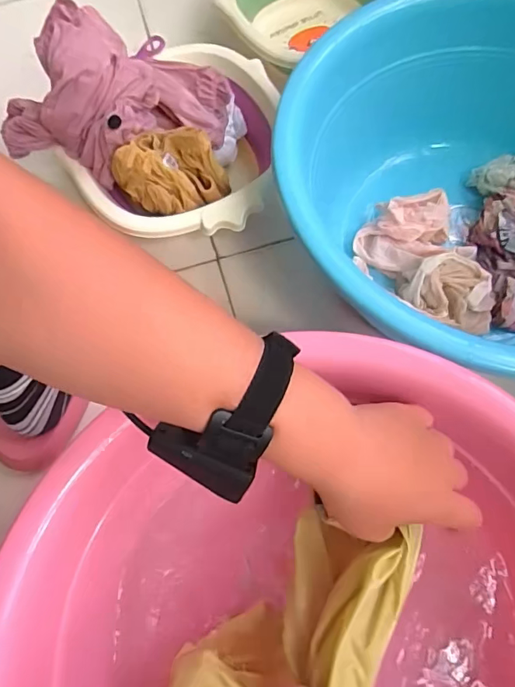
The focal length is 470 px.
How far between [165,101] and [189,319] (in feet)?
1.390

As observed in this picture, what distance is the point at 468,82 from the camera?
56.2cm

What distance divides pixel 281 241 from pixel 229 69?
228 mm

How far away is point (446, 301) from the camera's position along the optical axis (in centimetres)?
50.9

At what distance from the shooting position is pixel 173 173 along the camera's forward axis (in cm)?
51.0

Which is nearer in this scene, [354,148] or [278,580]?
[278,580]

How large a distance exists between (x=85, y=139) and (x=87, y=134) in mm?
15

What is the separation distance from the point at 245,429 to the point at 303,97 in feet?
1.206

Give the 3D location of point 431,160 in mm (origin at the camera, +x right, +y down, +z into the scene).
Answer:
(233, -245, 626)

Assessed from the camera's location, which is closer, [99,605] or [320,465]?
[320,465]

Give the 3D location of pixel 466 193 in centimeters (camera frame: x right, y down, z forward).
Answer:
(27.6, -19.7, 61.6)

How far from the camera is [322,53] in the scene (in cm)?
48.0

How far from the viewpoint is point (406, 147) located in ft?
2.007

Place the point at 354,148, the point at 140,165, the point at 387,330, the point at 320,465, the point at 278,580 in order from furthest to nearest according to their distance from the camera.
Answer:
the point at 354,148, the point at 140,165, the point at 278,580, the point at 387,330, the point at 320,465

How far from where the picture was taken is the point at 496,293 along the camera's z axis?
54.1cm

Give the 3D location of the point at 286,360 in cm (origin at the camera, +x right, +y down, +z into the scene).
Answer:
(1.7, 1.0, 27.1)

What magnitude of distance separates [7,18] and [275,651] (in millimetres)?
971

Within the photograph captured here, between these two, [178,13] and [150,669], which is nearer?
[150,669]

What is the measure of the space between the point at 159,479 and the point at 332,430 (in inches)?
9.13

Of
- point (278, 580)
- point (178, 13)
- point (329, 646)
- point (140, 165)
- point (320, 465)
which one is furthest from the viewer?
point (178, 13)

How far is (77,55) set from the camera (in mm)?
462

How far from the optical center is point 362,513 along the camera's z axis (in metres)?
0.295

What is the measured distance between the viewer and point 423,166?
0.631m
